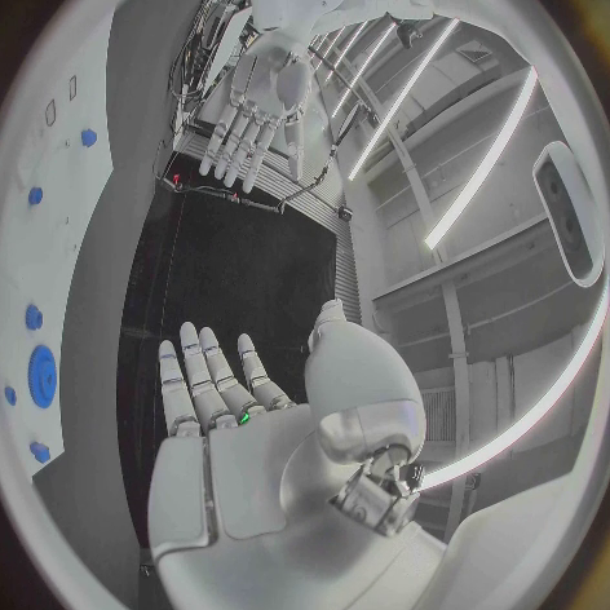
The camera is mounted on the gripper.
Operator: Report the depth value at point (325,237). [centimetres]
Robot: 145 centimetres
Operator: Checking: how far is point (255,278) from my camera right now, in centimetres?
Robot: 101 centimetres
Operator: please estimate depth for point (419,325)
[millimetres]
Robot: 2211 millimetres
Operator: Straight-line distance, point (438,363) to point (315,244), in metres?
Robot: 2.20 metres
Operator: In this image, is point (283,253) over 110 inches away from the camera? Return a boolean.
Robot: false
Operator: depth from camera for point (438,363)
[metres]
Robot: 2.01 metres
